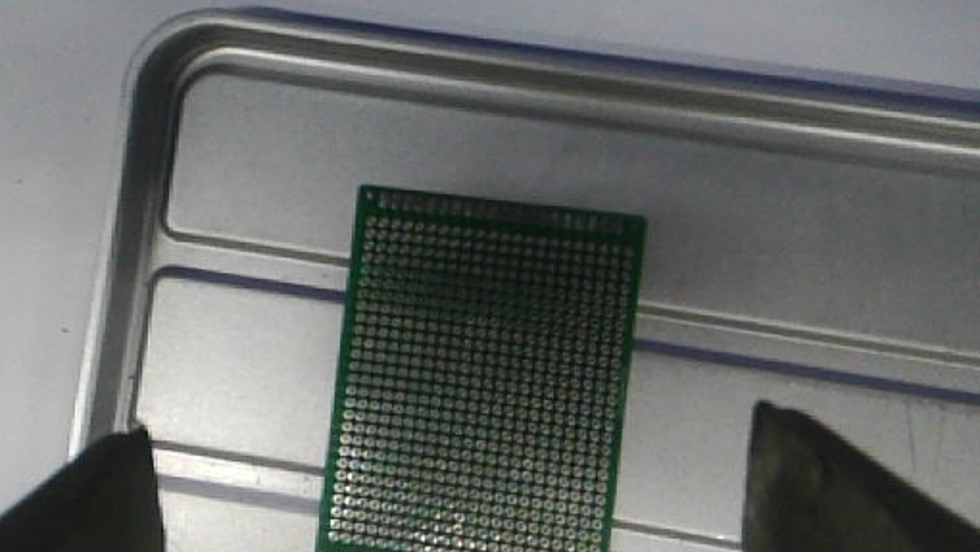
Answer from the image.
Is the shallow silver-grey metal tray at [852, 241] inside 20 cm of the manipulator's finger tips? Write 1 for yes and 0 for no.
1
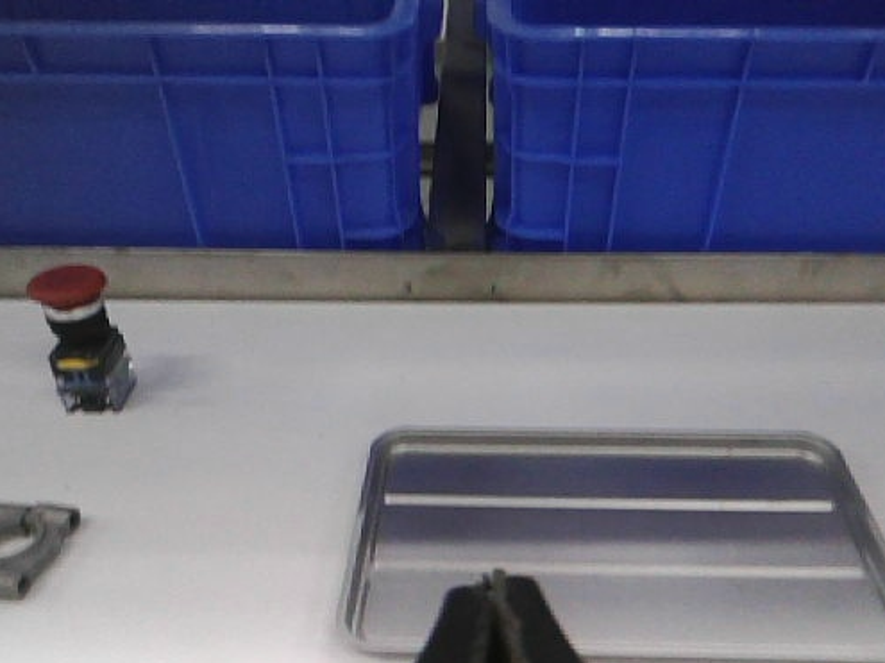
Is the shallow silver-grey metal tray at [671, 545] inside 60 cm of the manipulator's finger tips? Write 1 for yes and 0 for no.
1
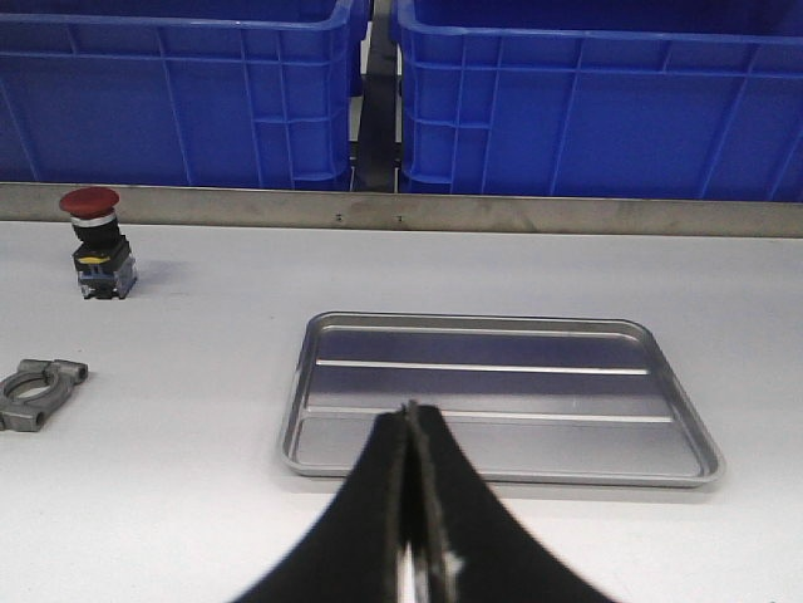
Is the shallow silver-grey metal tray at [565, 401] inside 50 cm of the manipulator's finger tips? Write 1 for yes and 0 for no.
1
